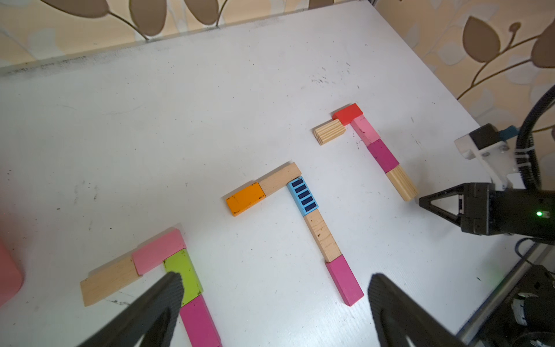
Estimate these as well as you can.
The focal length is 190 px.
The gap between the jaw tips and the magenta block at (x=347, y=286) is about 239 millimetres.
The plain wood block at (x=118, y=275) lies to the gripper's left.
Depth-wise, along the approach, the long wood block at (x=324, y=240) lies in front of the fingers by 162 millimetres.
For the fingers to line up with the long wood block at (x=324, y=240), the hand should shift 74 millimetres right.
